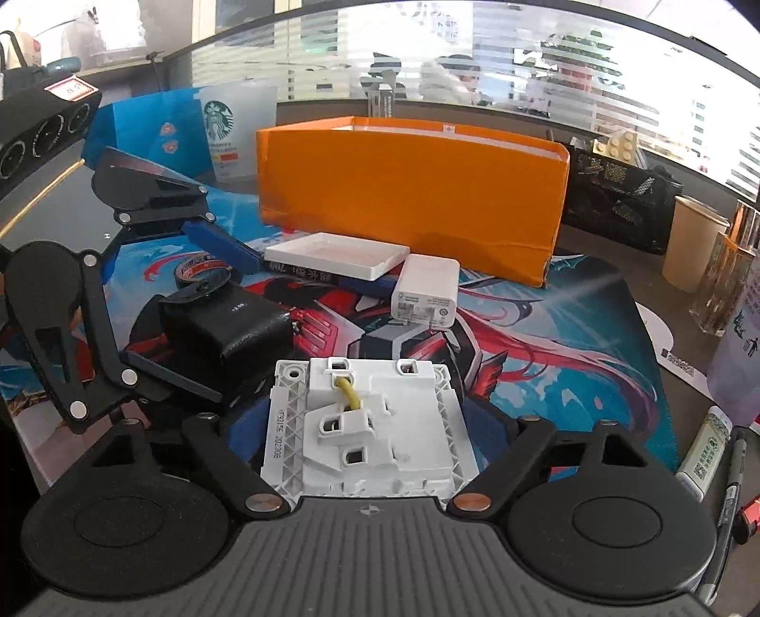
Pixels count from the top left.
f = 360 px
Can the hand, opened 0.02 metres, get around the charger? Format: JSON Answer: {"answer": false}
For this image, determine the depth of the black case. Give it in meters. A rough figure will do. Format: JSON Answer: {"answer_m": 0.16}
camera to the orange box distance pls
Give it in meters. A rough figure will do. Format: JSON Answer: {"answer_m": 0.26}
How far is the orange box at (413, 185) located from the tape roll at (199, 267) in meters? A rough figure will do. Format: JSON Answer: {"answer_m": 0.18}
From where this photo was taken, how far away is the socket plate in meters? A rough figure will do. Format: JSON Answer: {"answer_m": 0.10}
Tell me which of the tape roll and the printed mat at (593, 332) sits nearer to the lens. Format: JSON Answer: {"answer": "printed mat"}
